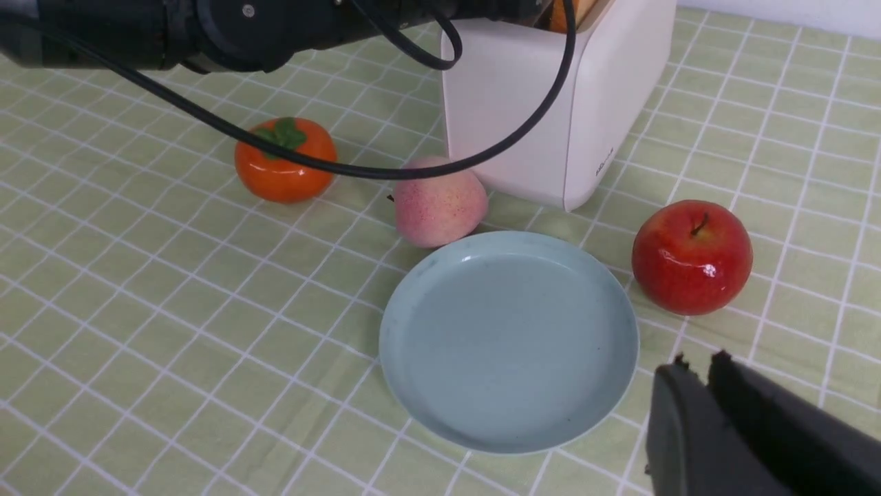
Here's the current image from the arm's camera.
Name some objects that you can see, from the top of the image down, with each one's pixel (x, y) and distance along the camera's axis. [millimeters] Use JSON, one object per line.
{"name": "white box", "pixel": [504, 70], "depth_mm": 436}
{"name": "orange object", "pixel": [272, 178], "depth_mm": 545}
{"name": "pink peach", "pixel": [434, 212], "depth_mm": 481}
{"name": "red apple", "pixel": [691, 257], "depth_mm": 417}
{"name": "light blue plate", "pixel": [506, 342], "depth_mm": 466}

